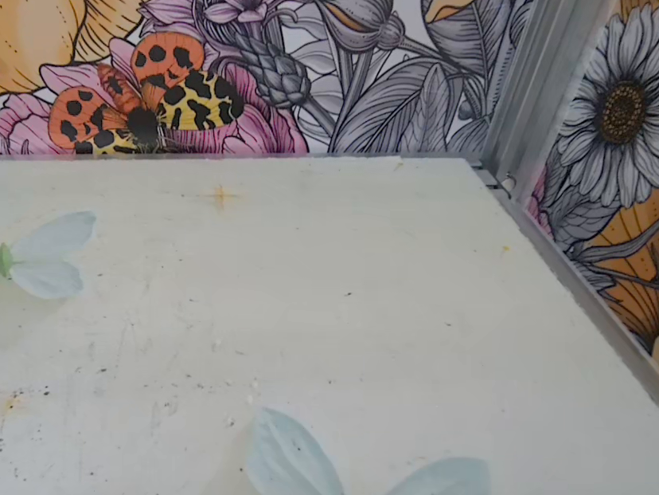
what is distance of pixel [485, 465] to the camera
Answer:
23.7 centimeters
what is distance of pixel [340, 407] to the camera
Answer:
24.7 centimeters
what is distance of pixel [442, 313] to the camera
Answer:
30.7 centimeters
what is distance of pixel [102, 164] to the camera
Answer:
37.1 centimeters
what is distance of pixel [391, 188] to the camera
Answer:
39.8 centimeters
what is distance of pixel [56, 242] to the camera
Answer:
30.2 centimeters
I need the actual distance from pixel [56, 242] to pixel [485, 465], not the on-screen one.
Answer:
25.6 centimeters
